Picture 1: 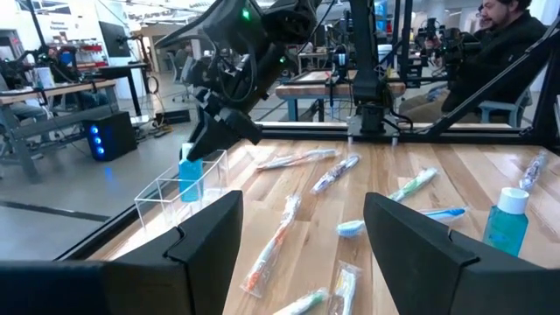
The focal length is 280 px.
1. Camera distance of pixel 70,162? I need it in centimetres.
326.6cm.
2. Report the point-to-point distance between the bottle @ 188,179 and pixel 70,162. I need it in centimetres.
368.3cm.
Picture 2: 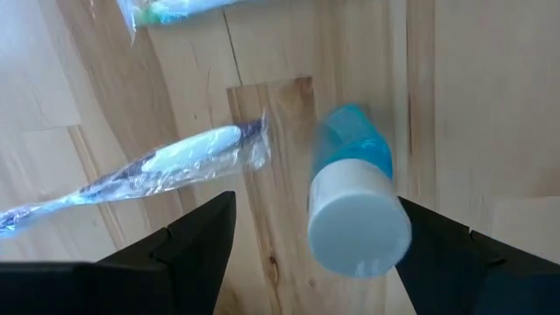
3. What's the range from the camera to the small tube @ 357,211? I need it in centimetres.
6.2cm.
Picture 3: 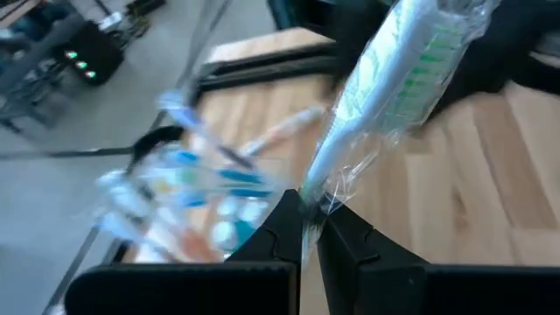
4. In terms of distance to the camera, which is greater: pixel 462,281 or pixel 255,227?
Pixel 255,227.
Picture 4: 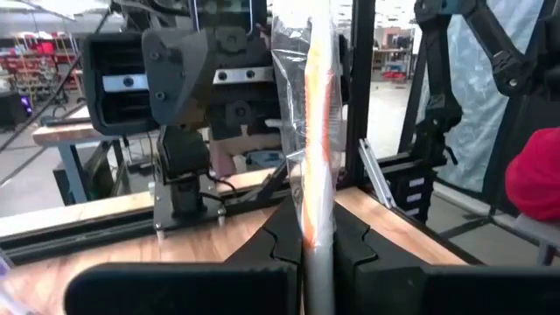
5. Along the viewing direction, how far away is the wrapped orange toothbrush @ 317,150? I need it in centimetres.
8.1cm.
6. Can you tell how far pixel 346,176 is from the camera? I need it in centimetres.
63.9cm.
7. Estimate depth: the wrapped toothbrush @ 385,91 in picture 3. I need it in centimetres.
8.2cm.
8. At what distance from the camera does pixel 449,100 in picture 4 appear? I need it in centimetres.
66.4cm.
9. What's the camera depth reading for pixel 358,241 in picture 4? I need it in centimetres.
6.7cm.
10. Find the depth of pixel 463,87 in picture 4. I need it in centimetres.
200.3cm.
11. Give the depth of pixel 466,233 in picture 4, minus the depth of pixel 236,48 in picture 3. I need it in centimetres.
110.7cm.
